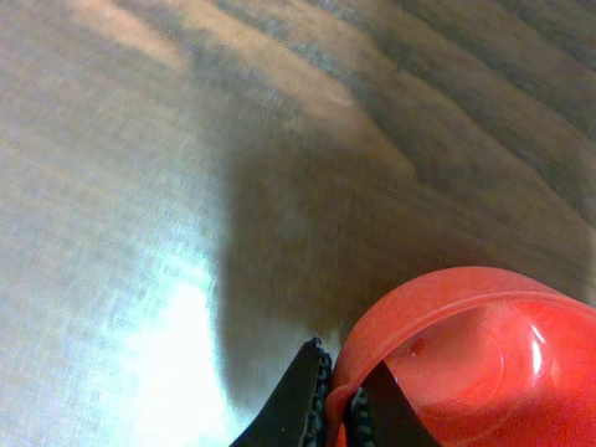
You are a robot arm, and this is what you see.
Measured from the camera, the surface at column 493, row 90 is 9.4 centimetres away.
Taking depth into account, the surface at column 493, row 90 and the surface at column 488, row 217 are 3.2 centimetres apart.
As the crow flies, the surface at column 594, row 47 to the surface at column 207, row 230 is 10.6 centimetres.
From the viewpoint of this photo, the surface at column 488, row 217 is 9.9 centimetres away.
